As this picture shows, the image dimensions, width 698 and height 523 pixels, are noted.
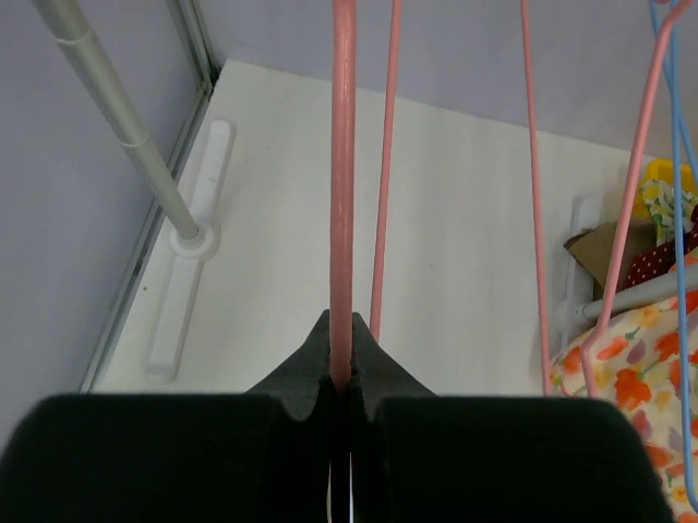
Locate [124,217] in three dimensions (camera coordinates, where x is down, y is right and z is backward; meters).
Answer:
(-0.064, -0.300, -0.561)

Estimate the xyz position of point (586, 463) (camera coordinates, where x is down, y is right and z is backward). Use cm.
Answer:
(1.4, 1.7, -3.1)

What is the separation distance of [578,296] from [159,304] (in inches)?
22.08

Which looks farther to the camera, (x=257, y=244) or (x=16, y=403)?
(x=257, y=244)

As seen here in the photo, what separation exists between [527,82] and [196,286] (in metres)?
0.528

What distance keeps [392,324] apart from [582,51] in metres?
0.424

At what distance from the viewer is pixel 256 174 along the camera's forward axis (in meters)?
0.616

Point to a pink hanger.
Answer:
(344, 163)

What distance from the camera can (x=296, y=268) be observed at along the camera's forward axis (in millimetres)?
578

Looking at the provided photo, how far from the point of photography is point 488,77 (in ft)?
1.985

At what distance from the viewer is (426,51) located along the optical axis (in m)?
0.584

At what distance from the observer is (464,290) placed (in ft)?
1.925

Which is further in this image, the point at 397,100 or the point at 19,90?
the point at 397,100

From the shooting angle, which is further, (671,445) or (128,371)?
(128,371)

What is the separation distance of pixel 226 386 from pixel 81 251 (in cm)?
23.2

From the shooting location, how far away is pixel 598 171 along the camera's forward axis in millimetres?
666

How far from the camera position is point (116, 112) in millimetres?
296

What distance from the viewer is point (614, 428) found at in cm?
3.3
